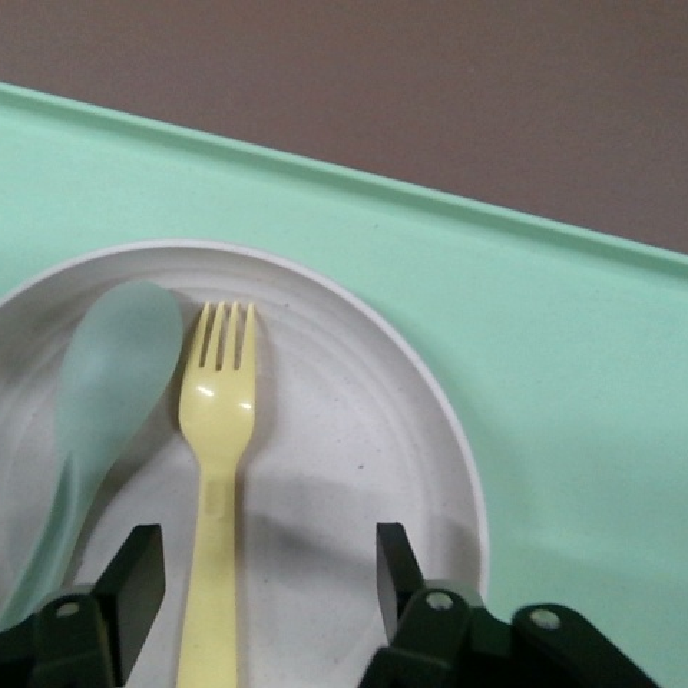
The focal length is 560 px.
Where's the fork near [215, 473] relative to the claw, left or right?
Left
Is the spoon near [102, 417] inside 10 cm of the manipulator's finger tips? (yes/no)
Yes
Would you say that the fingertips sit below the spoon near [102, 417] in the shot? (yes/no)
Yes
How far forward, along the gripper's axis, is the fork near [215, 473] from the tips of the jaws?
0.03 m
